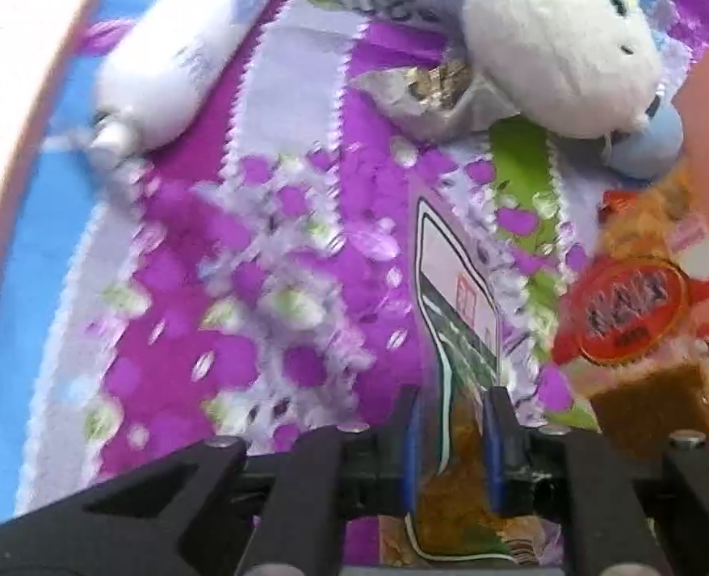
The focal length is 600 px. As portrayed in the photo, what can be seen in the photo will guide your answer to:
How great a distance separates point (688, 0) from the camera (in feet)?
1.805

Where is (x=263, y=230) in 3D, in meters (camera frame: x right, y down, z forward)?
(-0.043, -0.027, 0.282)

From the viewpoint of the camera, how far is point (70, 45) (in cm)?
31.0

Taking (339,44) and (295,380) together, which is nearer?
(295,380)

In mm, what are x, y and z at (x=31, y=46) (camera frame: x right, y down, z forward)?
(-210, -146, 321)

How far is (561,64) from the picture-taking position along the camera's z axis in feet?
1.025

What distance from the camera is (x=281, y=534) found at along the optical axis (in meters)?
0.073

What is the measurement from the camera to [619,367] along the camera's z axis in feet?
0.657

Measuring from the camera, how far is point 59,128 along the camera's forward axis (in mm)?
299

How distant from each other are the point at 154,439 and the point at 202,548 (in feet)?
0.526

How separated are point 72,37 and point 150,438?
236 mm

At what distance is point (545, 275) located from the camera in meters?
0.318

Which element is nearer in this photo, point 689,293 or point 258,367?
point 689,293

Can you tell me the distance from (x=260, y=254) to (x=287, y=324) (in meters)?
0.035

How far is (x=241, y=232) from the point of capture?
269 millimetres

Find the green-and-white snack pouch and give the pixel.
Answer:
(456,303)

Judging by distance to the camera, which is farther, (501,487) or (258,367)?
(258,367)

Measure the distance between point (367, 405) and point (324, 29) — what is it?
0.905ft
